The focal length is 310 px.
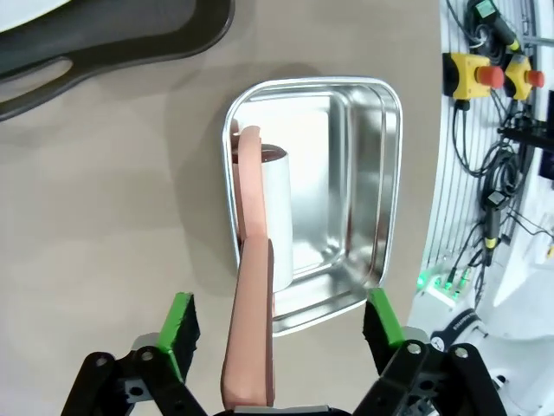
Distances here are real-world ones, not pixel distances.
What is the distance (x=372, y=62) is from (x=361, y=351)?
35.5cm

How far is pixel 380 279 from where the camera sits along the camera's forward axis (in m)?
0.257

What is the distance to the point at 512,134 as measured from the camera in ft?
1.621

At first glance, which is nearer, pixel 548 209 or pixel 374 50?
pixel 374 50

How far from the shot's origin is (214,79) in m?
0.198

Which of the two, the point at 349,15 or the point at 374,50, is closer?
the point at 349,15

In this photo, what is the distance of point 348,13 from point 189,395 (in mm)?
266

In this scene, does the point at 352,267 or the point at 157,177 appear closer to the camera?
the point at 157,177

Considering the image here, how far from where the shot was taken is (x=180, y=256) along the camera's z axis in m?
0.237

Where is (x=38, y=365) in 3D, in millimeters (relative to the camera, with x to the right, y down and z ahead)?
(-230, 147, 214)

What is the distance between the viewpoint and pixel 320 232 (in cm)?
28.5

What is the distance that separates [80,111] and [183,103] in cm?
7.2

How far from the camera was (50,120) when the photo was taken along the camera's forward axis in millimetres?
163

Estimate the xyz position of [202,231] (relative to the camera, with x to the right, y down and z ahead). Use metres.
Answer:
(-0.057, 0.015, 0.237)

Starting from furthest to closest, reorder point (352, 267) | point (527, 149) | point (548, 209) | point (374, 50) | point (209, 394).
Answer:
point (548, 209)
point (527, 149)
point (209, 394)
point (352, 267)
point (374, 50)

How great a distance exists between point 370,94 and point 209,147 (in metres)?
0.119

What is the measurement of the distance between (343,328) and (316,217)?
163mm

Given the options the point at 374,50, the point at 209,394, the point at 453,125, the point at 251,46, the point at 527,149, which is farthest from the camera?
the point at 527,149

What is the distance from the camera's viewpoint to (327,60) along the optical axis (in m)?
0.223

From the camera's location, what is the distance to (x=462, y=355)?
87 mm

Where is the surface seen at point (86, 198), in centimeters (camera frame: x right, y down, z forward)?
(-13.2, -1.0, 19.2)

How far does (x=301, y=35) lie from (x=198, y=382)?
34.2cm

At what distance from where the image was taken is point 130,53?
0.155 meters
